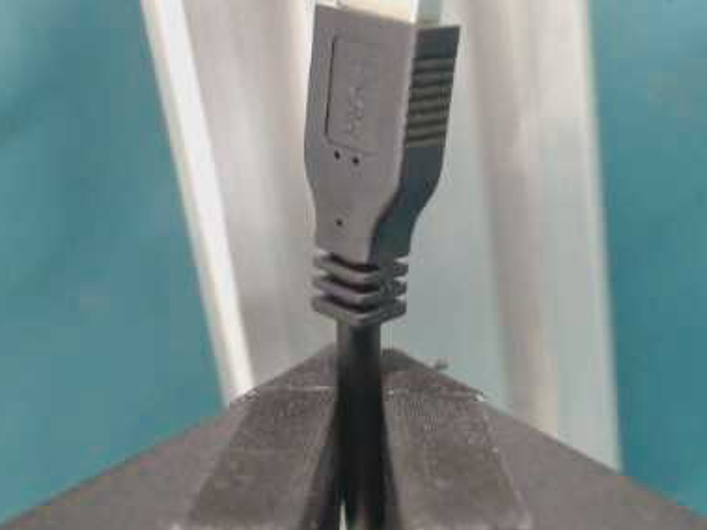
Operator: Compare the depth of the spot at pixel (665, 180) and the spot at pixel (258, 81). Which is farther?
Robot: spot at pixel (665, 180)
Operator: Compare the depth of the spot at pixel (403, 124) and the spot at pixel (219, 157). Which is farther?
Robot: spot at pixel (219, 157)
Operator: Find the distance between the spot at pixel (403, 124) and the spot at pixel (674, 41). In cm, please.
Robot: 9.5
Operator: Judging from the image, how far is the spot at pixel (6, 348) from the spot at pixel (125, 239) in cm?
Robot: 2.6
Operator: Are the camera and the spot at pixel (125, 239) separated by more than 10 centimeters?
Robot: Yep.
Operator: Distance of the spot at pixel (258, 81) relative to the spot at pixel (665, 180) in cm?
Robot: 7.8
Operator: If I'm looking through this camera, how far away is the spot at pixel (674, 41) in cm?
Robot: 21.2
